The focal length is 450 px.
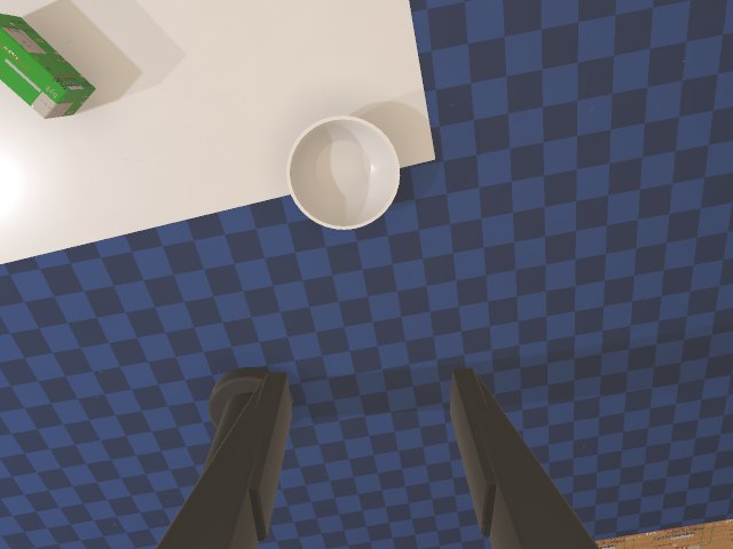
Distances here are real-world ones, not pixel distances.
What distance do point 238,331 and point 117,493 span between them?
0.288 meters

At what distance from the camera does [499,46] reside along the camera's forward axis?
1.246ft

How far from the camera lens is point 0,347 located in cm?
47.3

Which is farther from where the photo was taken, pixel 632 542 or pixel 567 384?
pixel 632 542

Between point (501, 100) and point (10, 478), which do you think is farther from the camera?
point (10, 478)

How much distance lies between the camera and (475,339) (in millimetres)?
495

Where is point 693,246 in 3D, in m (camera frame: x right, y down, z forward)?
(0.333, -0.029, 0.462)

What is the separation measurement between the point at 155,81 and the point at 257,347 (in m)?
0.269

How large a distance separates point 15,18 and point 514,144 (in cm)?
41.6

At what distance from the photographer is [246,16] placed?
362 millimetres

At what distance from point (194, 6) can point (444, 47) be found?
20.4 cm

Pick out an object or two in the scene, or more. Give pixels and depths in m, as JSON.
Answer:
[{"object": "bowl", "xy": [343, 172], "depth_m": 0.411}, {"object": "box", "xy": [39, 71], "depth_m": 0.334}]

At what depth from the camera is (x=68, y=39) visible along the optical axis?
0.363 metres

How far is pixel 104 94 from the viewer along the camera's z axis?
1.248 ft

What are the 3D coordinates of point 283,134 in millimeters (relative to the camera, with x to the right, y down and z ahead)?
(-73, -124, 400)

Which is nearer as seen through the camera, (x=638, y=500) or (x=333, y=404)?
(x=333, y=404)

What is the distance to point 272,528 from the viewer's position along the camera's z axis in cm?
60.0

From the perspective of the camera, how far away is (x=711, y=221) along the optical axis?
0.452m
